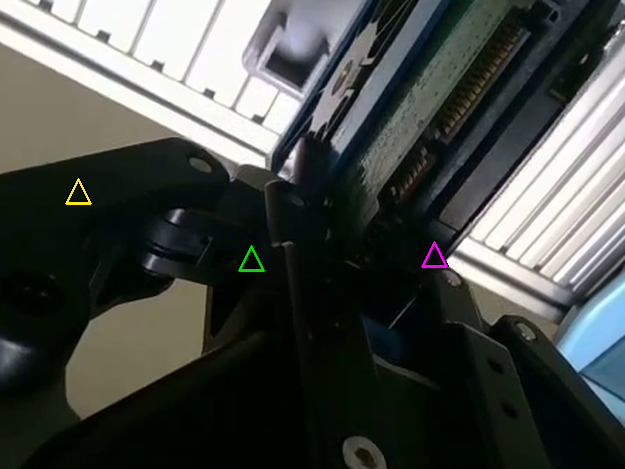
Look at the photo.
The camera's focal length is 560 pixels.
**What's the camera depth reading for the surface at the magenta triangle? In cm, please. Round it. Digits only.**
11

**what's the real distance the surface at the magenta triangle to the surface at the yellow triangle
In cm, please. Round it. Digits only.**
7

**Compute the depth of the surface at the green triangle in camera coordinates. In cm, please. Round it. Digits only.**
11

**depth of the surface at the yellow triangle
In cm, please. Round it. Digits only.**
9

